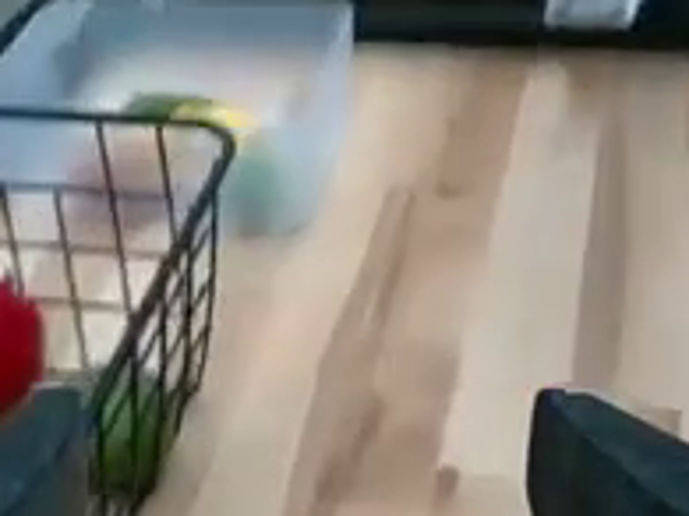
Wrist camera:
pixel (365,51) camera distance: 28.2 in
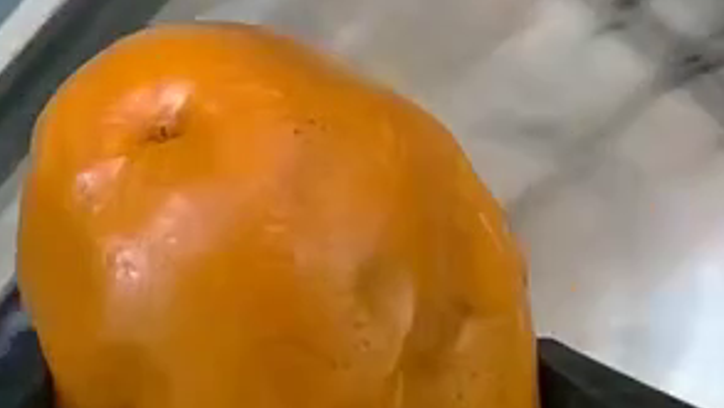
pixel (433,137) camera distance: 3.9 in
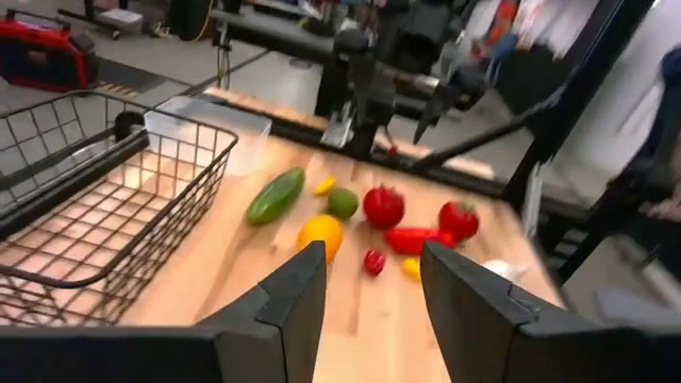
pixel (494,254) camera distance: 23.6 in
